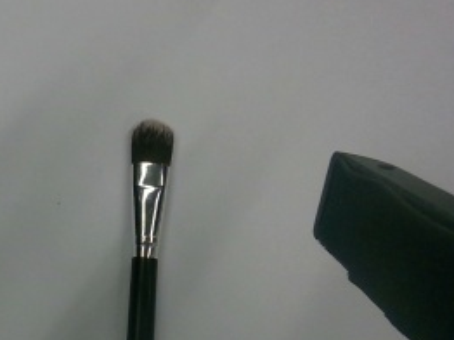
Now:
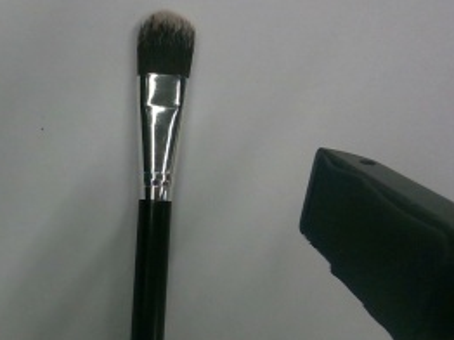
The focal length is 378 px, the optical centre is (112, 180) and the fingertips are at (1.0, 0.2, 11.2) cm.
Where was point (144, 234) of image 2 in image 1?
[136, 285]
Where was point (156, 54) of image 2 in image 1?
[145, 148]
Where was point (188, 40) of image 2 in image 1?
[168, 139]
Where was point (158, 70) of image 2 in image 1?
[147, 159]
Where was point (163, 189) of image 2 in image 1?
[151, 249]
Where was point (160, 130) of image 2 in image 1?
[148, 204]
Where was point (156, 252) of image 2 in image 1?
[145, 300]
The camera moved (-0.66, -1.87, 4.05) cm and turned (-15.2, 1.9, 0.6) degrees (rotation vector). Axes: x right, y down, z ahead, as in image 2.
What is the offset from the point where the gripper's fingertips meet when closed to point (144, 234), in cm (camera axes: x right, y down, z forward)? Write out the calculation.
In image 1: (136, 285)
Lens distortion: small
With the camera's turn undone = (136, 285) rotated by (15.2, -1.9, -0.6) degrees = (123, 182)
Disparity in y = 182 - 234 = -52 px
Pixels from centre = 182 - 180 = 2 px
Depth = (focal length * move down - pixels from centre * move ahead) / disparity = (378 * (-1.87) - 2 * 4.05) / (-52) = (-706.86 - 8.1) / (-52) = -714.96 / (-52) = 13.7 cm
Right of the camera = (x - centre x) * depth / focal length = (144 - 112) * 13.7 / 378 = 1.2 cm
Down from the camera = (y - centre y) * depth / focal length = (234 - 180) * 13.7 / 378 = 2.0 cm
From the fingertips = (right, down, depth) - fingertips = (1.2, 2.0, 13.7) - (1.0, 0.2, 11.2) = (0.2, 1.8, 2.5) cm
Between the fingers? no
